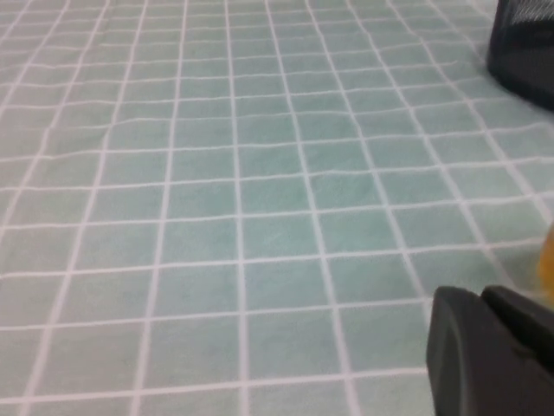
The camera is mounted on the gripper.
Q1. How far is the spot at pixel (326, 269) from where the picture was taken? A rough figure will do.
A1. approximately 28 cm

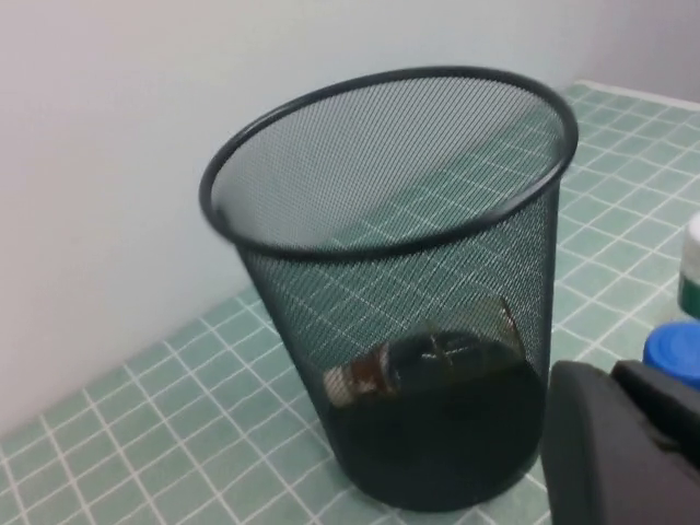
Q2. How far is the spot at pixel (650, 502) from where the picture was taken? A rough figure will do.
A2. approximately 7 cm

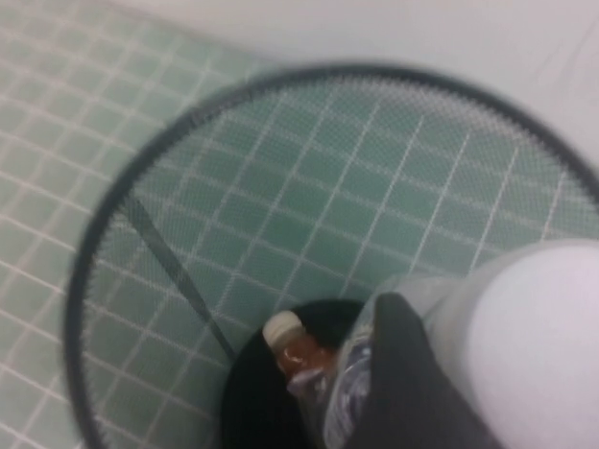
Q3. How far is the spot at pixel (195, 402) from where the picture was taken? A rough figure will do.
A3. approximately 50 cm

